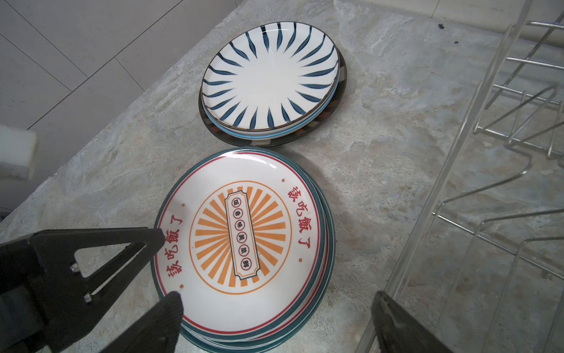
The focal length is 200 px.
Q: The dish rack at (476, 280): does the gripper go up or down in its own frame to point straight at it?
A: Down.
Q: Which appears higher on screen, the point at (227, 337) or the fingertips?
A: The fingertips.
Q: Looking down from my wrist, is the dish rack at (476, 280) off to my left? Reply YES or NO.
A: NO.
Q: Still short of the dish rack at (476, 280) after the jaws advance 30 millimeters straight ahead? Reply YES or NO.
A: YES.
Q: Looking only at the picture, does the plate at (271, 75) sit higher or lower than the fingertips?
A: Higher.
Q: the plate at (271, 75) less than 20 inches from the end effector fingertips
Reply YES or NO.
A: YES.
